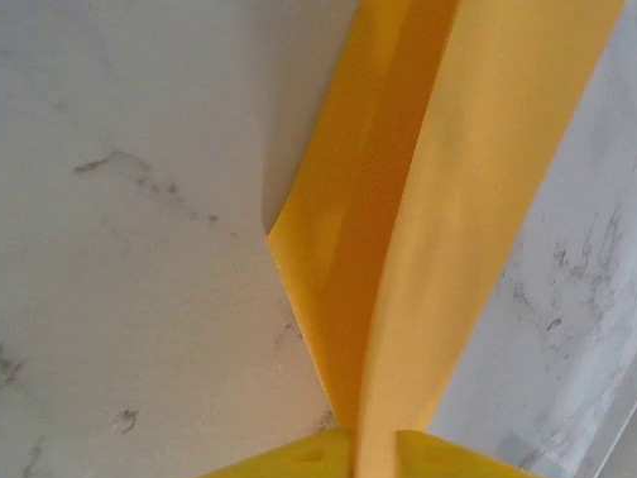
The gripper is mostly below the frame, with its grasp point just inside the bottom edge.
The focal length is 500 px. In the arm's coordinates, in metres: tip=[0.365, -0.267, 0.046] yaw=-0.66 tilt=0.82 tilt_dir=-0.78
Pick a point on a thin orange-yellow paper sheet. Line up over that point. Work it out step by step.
Thin orange-yellow paper sheet: at (454, 95)
Where the gripper would land: (270, 372)
Error right in the image ≈ 0.059 m
Error up in the image ≈ 0.052 m
Image right, in the arm's axes = (cos(yaw), sin(yaw)) = (cos(-0.66), sin(-0.66)) = (0.790, -0.613)
Image up, in the arm's axes = (-sin(yaw), cos(yaw)) = (0.613, 0.790)
Move = error right × image right + error up × image up = 0.059 × (0.790, -0.613) + 0.052 × (0.613, 0.790) = (0.078, 0.005) m
Goal = tip + move = (0.365, -0.267) + (0.078, 0.005) = (0.443, -0.262) m
Distance to move = √(0.078² + 0.005²) = 0.078 m
Lined up before the move (within 0.02 m)? 0.078 ≥ 0.02, so no
